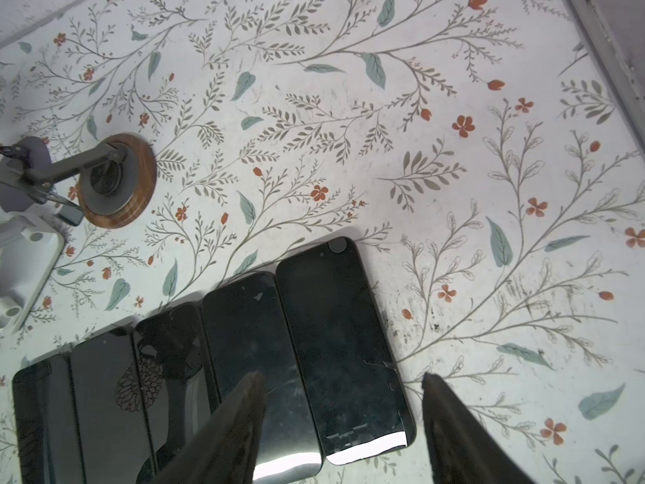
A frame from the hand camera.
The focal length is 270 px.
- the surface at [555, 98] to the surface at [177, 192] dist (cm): 33.5
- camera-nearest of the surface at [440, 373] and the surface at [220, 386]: surface at [440, 373]
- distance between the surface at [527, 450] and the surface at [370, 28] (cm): 33.2
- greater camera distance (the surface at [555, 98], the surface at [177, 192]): surface at [177, 192]
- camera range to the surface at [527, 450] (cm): 17.1
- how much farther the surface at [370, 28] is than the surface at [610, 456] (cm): 8.1
